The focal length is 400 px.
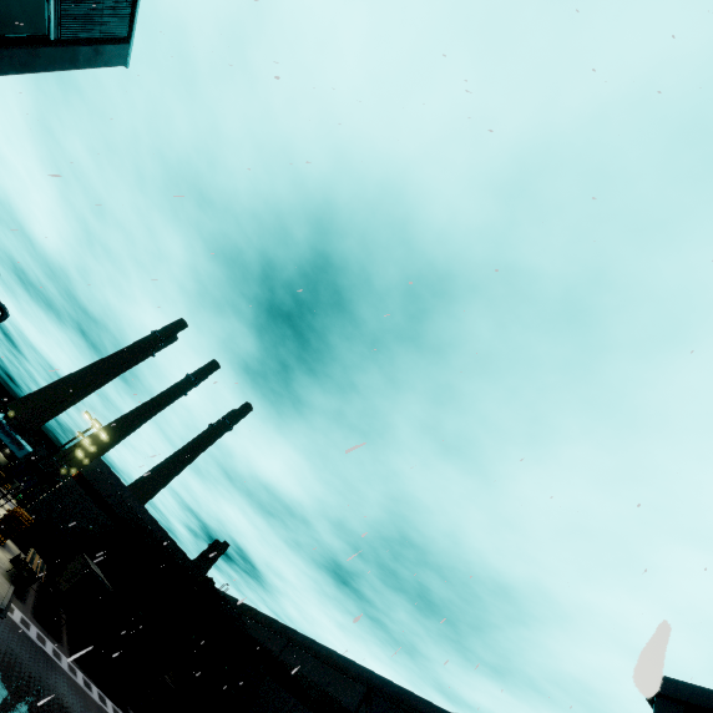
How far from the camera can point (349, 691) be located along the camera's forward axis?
25.1 metres

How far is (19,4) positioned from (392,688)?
34091 mm

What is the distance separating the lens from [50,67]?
1301 cm

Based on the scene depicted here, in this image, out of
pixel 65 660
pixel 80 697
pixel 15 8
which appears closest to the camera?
pixel 15 8

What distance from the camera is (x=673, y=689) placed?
1570 centimetres

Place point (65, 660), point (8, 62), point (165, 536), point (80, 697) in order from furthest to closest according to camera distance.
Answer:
point (165, 536) > point (65, 660) > point (80, 697) > point (8, 62)

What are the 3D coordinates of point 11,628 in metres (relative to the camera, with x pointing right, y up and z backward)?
(-18.90, -14.99, -21.00)

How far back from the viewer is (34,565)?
29247mm

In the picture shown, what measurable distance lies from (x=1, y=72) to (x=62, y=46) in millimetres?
1943

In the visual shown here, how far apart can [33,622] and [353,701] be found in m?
21.6

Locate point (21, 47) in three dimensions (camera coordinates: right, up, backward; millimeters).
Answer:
(-9806, 8953, -11935)

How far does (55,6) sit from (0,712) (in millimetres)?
22982

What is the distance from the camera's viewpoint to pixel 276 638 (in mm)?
34199

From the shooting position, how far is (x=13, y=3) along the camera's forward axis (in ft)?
36.6

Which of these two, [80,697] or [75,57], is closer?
[75,57]

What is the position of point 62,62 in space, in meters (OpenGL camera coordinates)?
(-9.48, 9.38, -13.15)

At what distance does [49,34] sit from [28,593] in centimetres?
3750

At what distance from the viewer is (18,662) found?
59.4 ft

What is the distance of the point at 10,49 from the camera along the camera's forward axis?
1175 cm

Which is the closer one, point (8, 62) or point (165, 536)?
point (8, 62)

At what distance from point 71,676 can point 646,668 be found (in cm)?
3449

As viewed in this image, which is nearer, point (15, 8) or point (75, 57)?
point (15, 8)

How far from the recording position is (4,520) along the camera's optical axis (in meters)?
34.7
